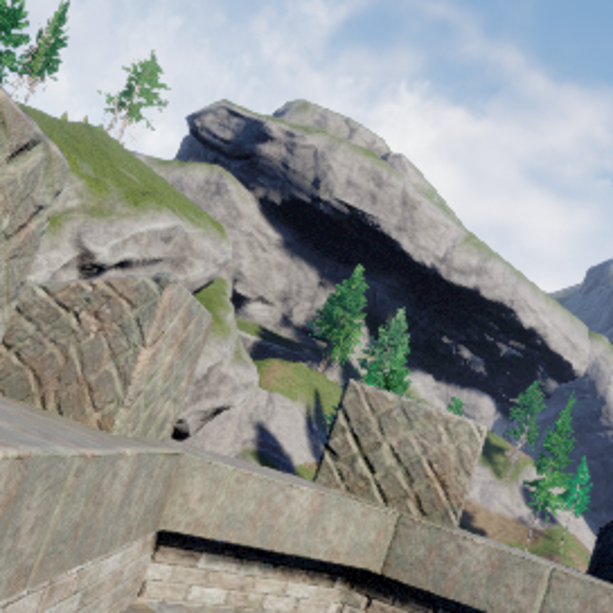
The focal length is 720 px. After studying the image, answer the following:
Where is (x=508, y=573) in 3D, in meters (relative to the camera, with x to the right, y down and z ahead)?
(1.69, 2.26, 5.88)

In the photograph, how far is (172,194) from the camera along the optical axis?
51.0 meters

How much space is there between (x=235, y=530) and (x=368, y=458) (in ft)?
6.11

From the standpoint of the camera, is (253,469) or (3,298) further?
(253,469)

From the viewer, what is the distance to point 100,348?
4.16 metres

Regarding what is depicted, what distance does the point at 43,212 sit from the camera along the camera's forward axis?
2.50 meters

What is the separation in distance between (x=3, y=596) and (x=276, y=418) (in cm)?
6224

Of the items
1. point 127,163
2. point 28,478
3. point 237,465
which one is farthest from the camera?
point 127,163

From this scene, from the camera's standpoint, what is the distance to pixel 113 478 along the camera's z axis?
3.27m

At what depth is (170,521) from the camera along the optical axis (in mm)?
4606

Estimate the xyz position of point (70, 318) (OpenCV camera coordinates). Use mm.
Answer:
(-1362, 88, 4202)

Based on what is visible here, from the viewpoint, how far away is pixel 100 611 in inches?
153

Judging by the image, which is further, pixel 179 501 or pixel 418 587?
pixel 418 587

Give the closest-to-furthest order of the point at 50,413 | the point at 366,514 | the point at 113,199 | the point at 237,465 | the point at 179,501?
1. the point at 50,413
2. the point at 179,501
3. the point at 237,465
4. the point at 366,514
5. the point at 113,199

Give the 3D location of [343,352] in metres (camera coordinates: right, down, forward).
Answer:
(4.11, 5.38, 79.38)

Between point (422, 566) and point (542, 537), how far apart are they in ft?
248

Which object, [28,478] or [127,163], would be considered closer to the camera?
[28,478]

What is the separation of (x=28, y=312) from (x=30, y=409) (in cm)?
65

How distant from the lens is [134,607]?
15.2 feet

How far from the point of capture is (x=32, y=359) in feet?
13.7

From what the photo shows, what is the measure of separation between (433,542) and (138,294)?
339 centimetres

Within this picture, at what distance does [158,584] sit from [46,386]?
167 centimetres

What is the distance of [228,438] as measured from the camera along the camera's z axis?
60020 millimetres
